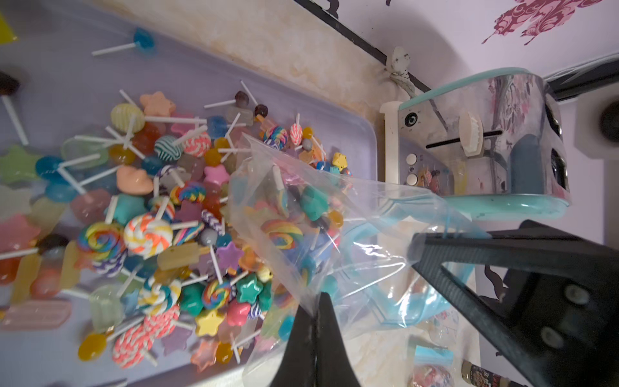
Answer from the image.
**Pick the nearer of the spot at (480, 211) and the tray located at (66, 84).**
the tray located at (66, 84)

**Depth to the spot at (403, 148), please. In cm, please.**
31.5 centimetres

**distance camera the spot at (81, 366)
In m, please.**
0.143 metres

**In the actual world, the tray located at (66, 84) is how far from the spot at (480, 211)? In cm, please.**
39.4 centimetres

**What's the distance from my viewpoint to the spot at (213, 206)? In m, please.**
0.180 metres

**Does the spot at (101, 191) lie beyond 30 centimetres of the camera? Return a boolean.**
false

